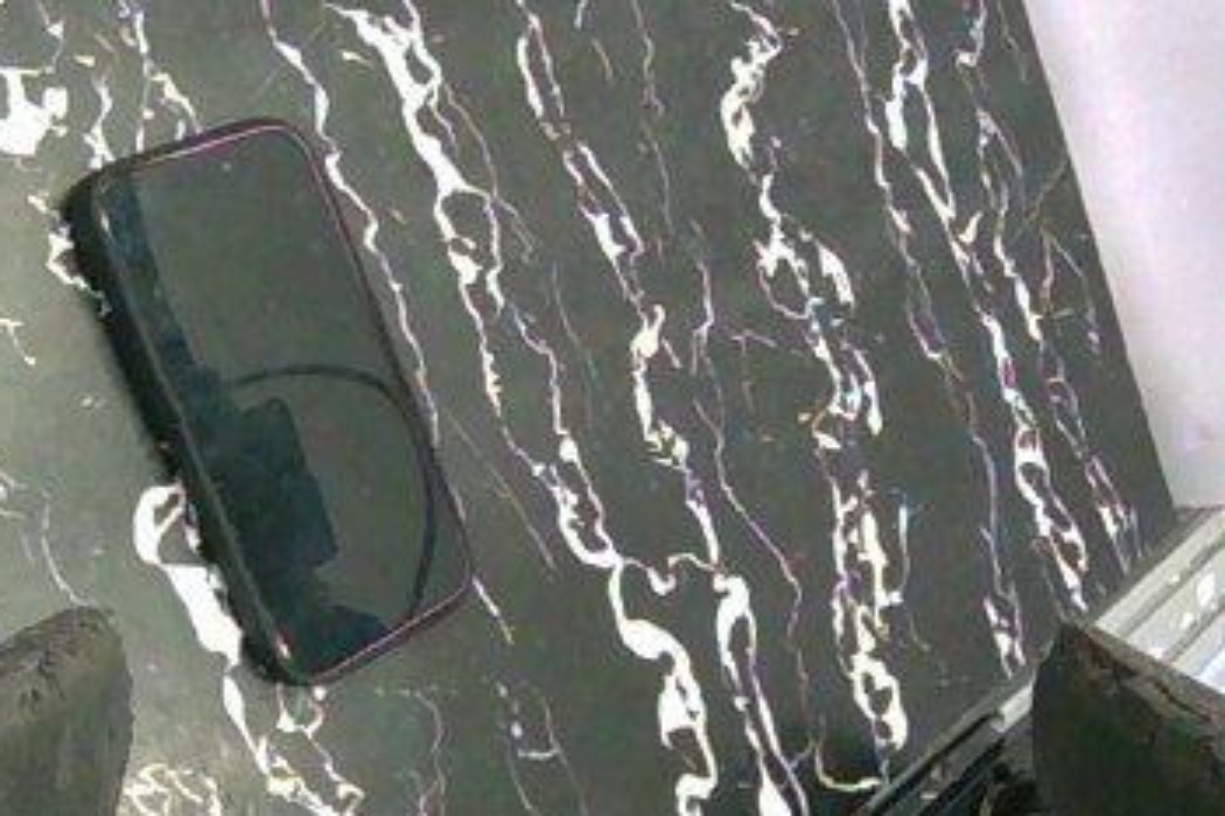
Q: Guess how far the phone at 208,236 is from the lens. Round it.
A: Depth: 41 cm.
